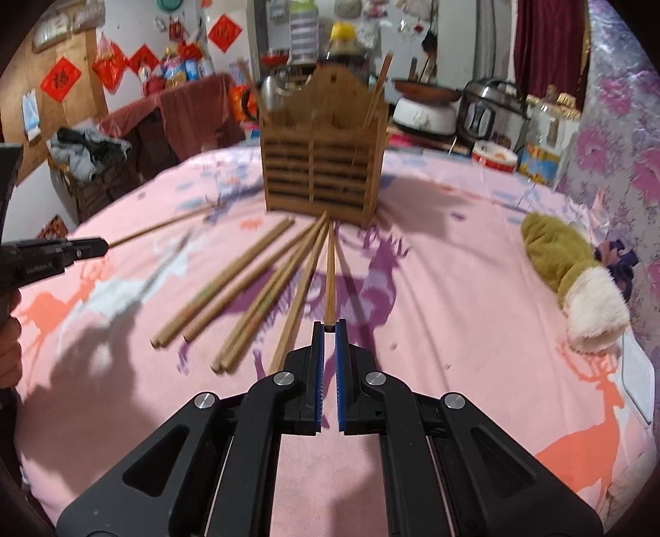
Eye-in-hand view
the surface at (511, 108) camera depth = 21.4 inches
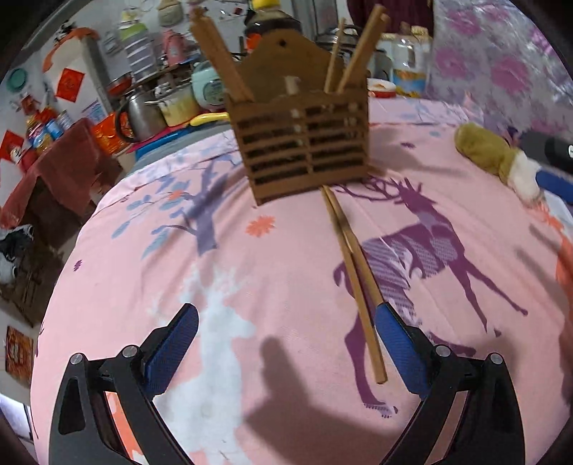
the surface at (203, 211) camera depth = 10.2 inches
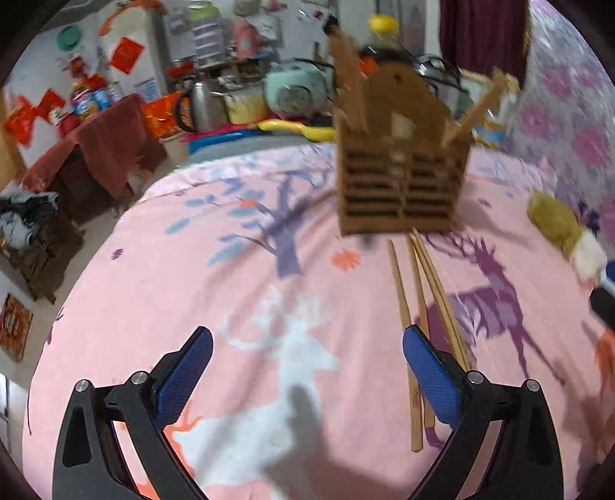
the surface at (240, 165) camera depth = 16.5 inches
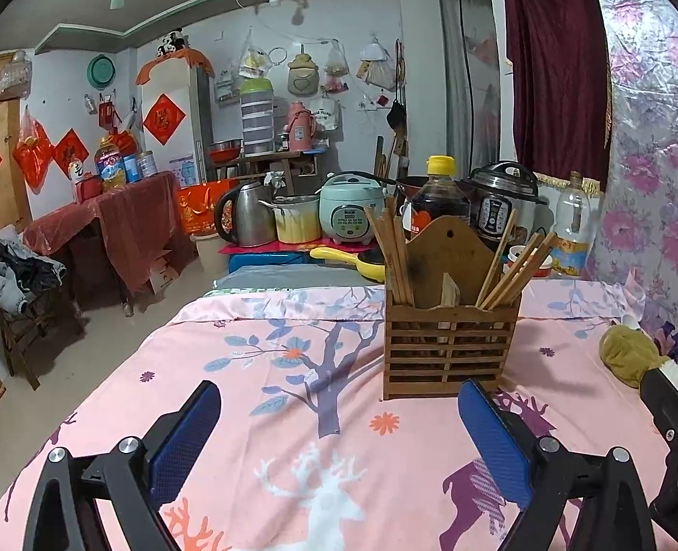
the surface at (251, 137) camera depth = 75.2 inches
